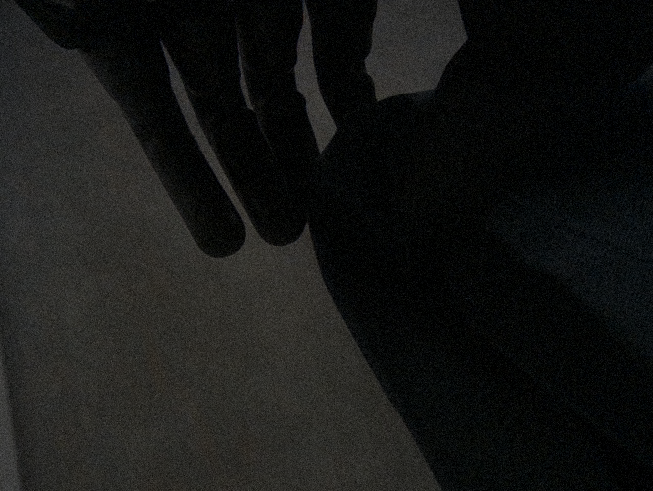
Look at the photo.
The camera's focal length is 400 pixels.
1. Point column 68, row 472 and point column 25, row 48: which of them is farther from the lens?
point column 25, row 48
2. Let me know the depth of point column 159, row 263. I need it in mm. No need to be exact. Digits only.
758
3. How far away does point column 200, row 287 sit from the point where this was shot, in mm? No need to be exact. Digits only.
750
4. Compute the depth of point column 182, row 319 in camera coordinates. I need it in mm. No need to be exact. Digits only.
725
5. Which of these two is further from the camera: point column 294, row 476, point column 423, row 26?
point column 423, row 26
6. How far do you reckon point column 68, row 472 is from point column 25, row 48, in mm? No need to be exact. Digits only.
895
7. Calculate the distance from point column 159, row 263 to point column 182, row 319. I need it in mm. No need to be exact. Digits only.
119
